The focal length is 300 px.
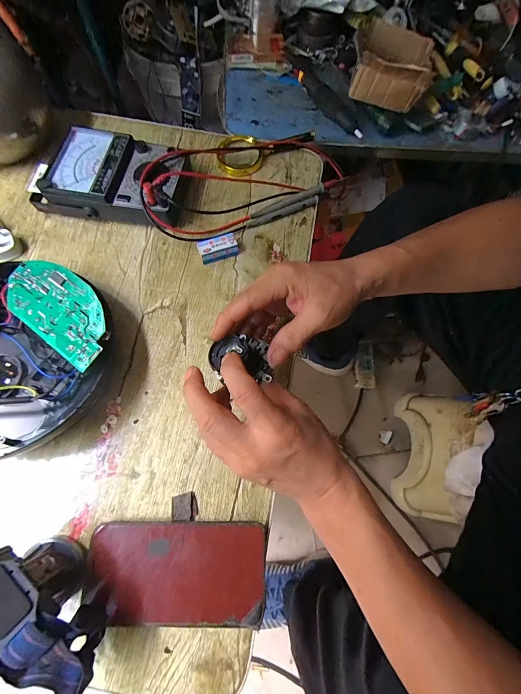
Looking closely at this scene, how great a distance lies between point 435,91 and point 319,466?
619 mm

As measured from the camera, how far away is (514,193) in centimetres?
60.7

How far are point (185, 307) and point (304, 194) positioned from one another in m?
0.230

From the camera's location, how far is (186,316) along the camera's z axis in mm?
376

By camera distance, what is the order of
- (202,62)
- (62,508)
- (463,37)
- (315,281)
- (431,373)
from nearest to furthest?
(315,281), (62,508), (463,37), (202,62), (431,373)

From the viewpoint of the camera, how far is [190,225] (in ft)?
1.381

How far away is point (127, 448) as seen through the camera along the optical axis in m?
0.325

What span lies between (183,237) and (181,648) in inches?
17.20

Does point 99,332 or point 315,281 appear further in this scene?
point 99,332

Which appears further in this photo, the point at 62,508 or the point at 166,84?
the point at 166,84

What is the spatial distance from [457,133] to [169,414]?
2.116 feet

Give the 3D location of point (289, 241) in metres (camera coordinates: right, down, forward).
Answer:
(0.040, -0.144, 0.415)

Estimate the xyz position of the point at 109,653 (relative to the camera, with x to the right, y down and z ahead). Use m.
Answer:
(-0.136, 0.277, 0.273)

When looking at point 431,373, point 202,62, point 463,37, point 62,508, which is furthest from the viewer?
point 431,373

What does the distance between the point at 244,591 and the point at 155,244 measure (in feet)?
1.319

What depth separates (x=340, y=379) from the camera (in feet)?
2.822

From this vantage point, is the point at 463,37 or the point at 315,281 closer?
the point at 315,281

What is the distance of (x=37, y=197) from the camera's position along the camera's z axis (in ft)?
1.312

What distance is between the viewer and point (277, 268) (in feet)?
0.909

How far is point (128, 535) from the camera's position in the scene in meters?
0.290

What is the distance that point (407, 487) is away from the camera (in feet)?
2.319

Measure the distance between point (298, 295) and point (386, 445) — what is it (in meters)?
0.663

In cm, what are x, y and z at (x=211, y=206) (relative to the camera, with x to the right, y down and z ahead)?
(-6.9, -19.8, 42.8)
